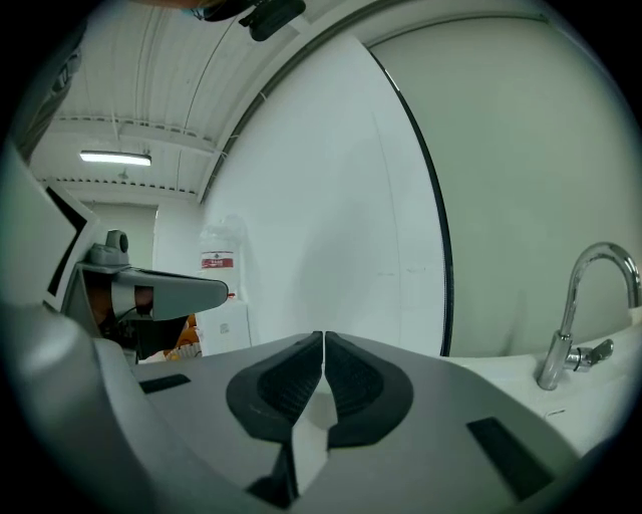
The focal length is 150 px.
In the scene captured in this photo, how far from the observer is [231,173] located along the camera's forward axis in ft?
4.475

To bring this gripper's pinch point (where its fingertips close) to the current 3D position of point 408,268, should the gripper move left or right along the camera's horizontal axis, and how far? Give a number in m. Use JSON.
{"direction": "right", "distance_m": 0.198}

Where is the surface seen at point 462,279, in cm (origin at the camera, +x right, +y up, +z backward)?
(38.7, -6.2, -32.8)

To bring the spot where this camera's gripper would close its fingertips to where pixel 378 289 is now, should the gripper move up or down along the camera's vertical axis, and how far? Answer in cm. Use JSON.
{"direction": "down", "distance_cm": 2.6}

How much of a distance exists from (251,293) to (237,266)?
0.215 m

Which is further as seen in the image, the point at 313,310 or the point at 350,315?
the point at 313,310

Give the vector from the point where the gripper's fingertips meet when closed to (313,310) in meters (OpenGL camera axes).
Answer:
(-0.024, -0.126, -0.381)

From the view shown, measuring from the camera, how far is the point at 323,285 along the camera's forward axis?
0.465 metres

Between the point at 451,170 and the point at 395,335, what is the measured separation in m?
0.509

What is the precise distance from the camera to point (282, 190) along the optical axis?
25.46 inches

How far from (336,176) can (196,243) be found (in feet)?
12.265

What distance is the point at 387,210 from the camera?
347 mm

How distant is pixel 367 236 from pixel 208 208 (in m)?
2.990

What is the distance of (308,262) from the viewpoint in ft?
1.682

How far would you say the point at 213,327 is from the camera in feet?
2.269

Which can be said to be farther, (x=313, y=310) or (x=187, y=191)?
(x=187, y=191)

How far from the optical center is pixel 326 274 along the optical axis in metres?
0.458

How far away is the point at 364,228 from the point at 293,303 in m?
0.377

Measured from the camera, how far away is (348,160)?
0.425m

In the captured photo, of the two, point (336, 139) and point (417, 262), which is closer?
point (417, 262)

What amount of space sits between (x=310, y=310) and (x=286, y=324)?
0.558 feet

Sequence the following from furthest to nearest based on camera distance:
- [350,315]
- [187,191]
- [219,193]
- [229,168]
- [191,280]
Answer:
[187,191], [219,193], [229,168], [350,315], [191,280]

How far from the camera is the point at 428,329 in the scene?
0.883ft

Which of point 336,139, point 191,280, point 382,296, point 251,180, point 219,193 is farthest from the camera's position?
point 219,193

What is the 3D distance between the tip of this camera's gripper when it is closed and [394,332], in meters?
0.302

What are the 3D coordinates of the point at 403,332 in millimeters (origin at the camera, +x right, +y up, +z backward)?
(186, -174, -303)

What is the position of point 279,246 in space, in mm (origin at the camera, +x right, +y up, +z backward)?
(-185, 45, -632)
